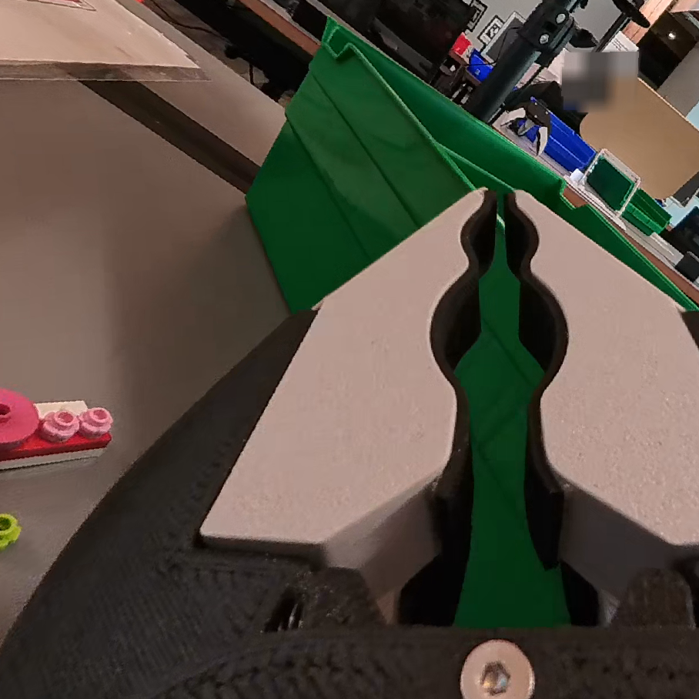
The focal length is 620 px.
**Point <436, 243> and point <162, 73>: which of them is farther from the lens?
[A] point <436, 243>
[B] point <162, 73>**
B

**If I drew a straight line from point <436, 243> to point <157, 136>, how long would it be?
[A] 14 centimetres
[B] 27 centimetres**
B

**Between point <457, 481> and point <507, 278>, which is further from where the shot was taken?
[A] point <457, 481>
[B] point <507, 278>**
B

